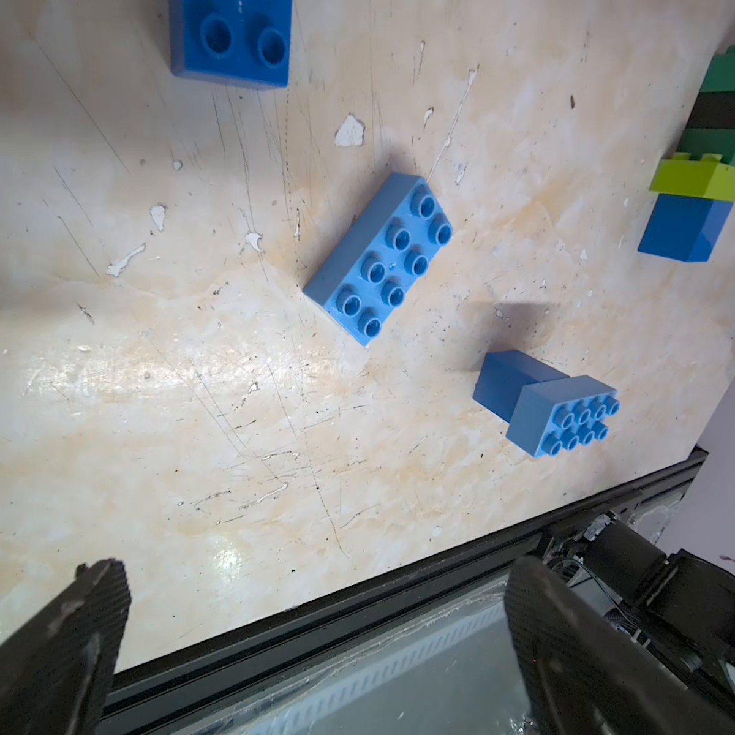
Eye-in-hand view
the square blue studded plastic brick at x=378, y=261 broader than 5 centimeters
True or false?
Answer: false
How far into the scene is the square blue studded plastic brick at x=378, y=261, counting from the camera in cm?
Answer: 16.4 centimeters
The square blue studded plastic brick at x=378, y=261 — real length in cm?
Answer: 6.1 centimeters
